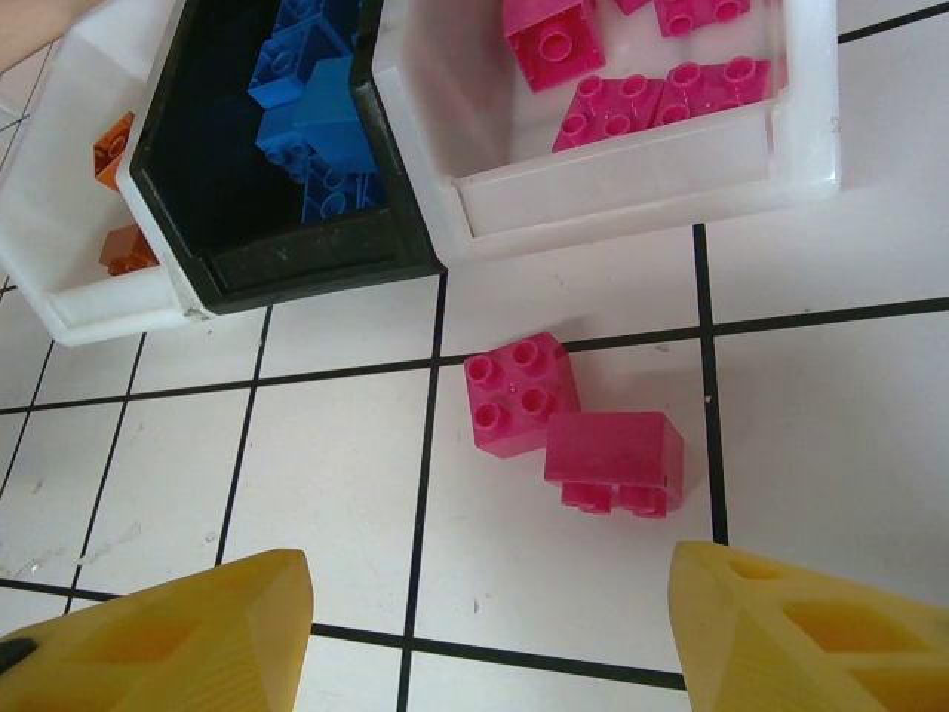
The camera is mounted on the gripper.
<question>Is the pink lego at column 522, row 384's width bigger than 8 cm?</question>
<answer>no</answer>
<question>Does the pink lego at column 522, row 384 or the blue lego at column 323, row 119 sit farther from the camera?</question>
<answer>blue lego</answer>
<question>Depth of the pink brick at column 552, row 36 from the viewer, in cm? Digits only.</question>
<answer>22.4</answer>
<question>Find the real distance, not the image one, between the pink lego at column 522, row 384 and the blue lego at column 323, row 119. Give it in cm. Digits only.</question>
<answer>12.7</answer>
